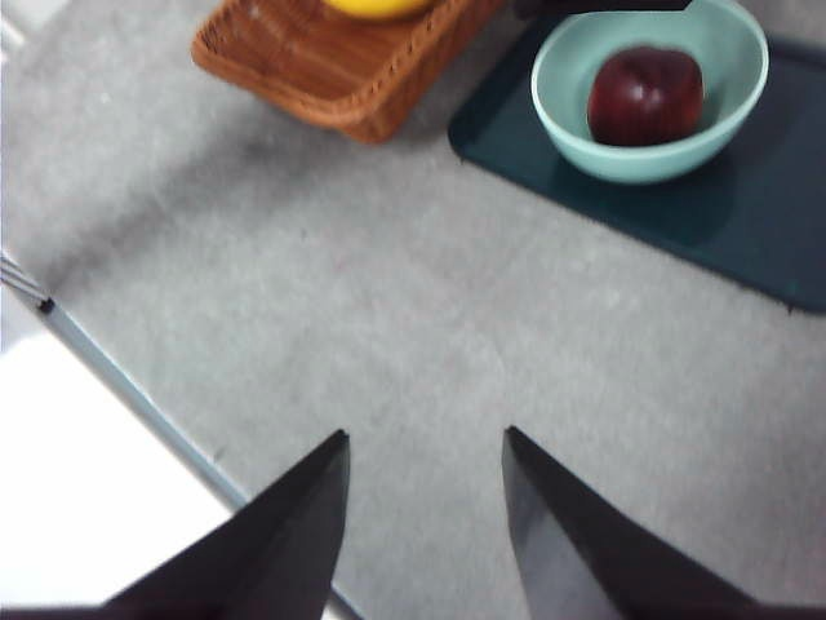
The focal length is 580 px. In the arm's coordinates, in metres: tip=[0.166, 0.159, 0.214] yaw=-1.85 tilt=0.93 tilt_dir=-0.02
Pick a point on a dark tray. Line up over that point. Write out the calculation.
Dark tray: pixel (744, 216)
Going straight down, the gripper lands at: (553, 557)
Error right in the image: about 0.123 m
Error up in the image: about 0.170 m
Image right, in the arm's axes = (cos(yaw), sin(yaw)) = (cos(-1.85), sin(-1.85)) = (-0.276, -0.961)
Image up, in the arm's axes = (-sin(yaw), cos(yaw)) = (0.961, -0.276)
Move = error right * image right + error up * image up = 0.123 * (-0.276, -0.961) + 0.170 * (0.961, -0.276) = (0.129, -0.165) m
Target = tip + move = (0.166, 0.159) + (0.129, -0.165) = (0.295, -0.006) m
Distance to move = sqrt(0.129^2 + (-0.165)^2) = 0.209 m
Lined up before moving (within 0.02 m)? 0.209 >= 0.02, so no
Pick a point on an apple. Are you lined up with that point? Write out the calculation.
Apple: pixel (647, 93)
Going straight down, the gripper lands at: (553, 557)
Error right in the image: about 0.081 m
Error up in the image: about 0.220 m
Image right, in the arm's axes = (cos(yaw), sin(yaw)) = (cos(-1.85), sin(-1.85)) = (-0.276, -0.961)
Image up, in the arm's axes = (-sin(yaw), cos(yaw)) = (0.961, -0.276)
Move = error right * image right + error up * image up = 0.081 * (-0.276, -0.961) + 0.220 * (0.961, -0.276) = (0.189, -0.139) m
Target = tip + move = (0.166, 0.159) + (0.189, -0.139) = (0.355, 0.020) m
Distance to move = sqrt(0.189^2 + (-0.139)^2) = 0.235 m
Lined up (within 0.02 m)? 0.235 >= 0.02, so no
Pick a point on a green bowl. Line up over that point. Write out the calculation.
Green bowl: pixel (715, 31)
Going straight down, the gripper lands at: (553, 557)
Error right in the image: about 0.125 m
Error up in the image: about 0.264 m
Image right, in the arm's axes = (cos(yaw), sin(yaw)) = (cos(-1.85), sin(-1.85)) = (-0.276, -0.961)
Image up, in the arm's axes = (-sin(yaw), cos(yaw)) = (0.961, -0.276)
Move = error right * image right + error up * image up = 0.125 * (-0.276, -0.961) + 0.264 * (0.961, -0.276) = (0.219, -0.193) m
Target = tip + move = (0.166, 0.159) + (0.219, -0.193) = (0.385, -0.034) m
Distance to move = sqrt(0.219^2 + (-0.193)^2) = 0.292 m
Lined up before moving (within 0.02 m)? 0.292 >= 0.02, so no
